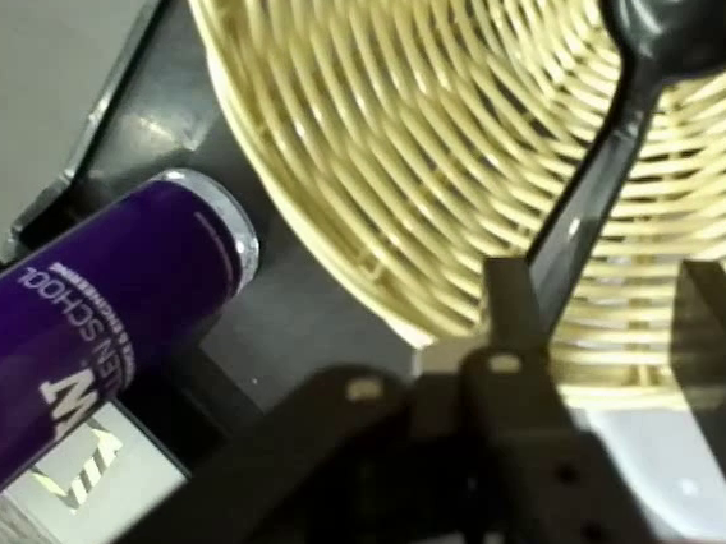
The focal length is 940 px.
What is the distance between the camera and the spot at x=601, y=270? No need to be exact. Its depth is about 20 cm.
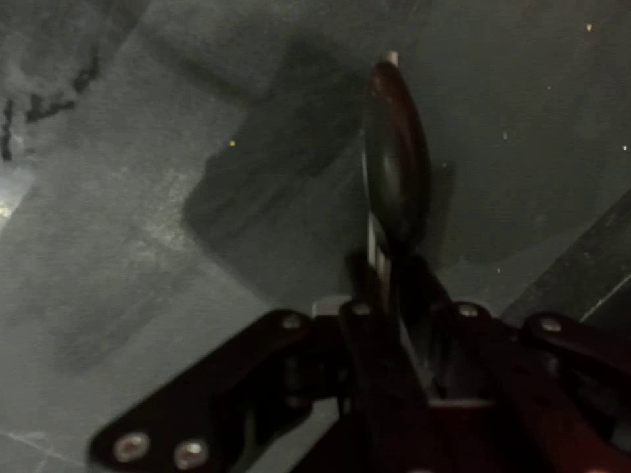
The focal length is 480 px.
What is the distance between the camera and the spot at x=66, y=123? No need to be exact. Its depth is about 14 cm.
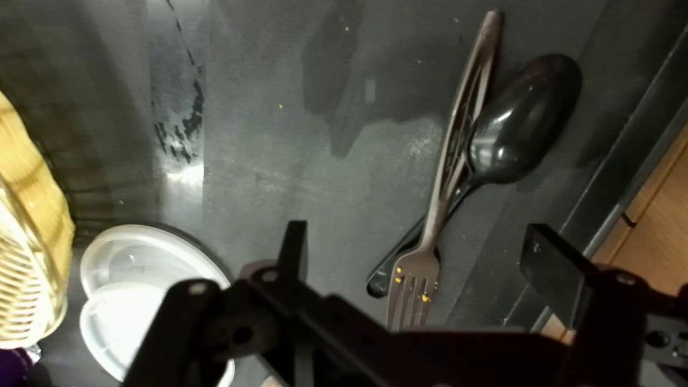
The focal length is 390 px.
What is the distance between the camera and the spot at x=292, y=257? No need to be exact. Its depth is about 13 cm.
